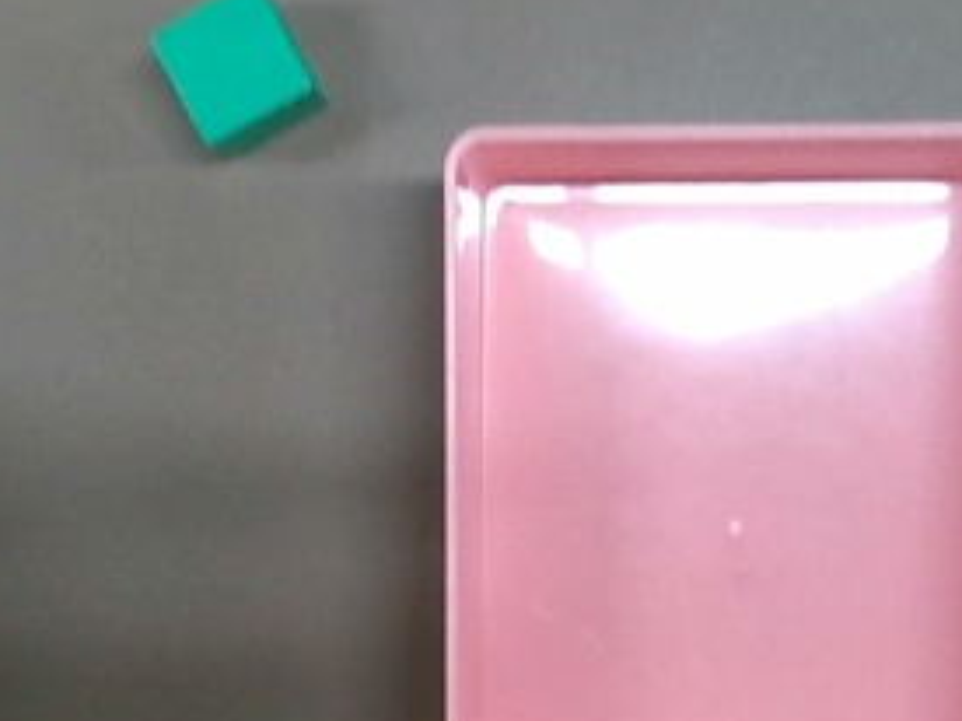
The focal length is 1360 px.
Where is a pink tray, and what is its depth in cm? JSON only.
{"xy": [788, 372], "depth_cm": 58.1}
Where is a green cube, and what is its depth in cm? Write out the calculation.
Location: (239, 68)
Opposite edges: (183, 99), (293, 38)
Size in the image = √((293 - 183)² + (99 - 38)²) = 126 px
True size ≈ 5.0 cm
Distance = focal length × true size / size in the image = 1360 × 5.0 / 126 = 54.0 cm
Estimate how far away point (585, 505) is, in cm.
59.8
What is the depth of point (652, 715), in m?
0.61
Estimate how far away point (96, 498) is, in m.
0.61
